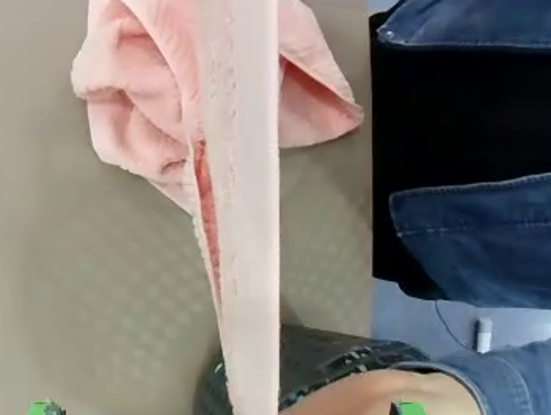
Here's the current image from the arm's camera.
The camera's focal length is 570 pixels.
<question>Which is at a greater distance from the camera, the point at (335, 376) or the point at (66, 134)? Answer in a sentence.</question>
<answer>Between the point at (66, 134) and the point at (335, 376), the one that lies farther from the camera is the point at (66, 134).</answer>
<question>Need depth of the point at (3, 307) from the camera. Answer in a sentence.</question>
<answer>Looking through the camera, the point at (3, 307) is about 52.0cm away.</answer>
<question>Tell me the distance from the camera to the point at (162, 393). Answer in a sentence.</question>
<answer>The depth at the point at (162, 393) is 59.8cm.</answer>
<question>Which is nearer to us in this shot, the point at (506, 47) or the point at (344, 123)? Answer in a sentence.</question>
<answer>Checking the point at (506, 47) against the point at (344, 123), the one with less depth is the point at (506, 47).</answer>
<question>Say the depth of the point at (32, 360). Answer in a sentence.</question>
<answer>Looking through the camera, the point at (32, 360) is about 53.4cm away.</answer>
<question>Determine the distance from the point at (66, 134) to the point at (506, 47). Answer in a sentence.</question>
<answer>The distance from the point at (66, 134) to the point at (506, 47) is 44.5cm.</answer>
<question>How far apart, point to point, are the point at (3, 307) and the point at (162, 393)? Tell me briefly.</question>
<answer>Straight-line distance, the point at (3, 307) to the point at (162, 393): 20.0cm.</answer>
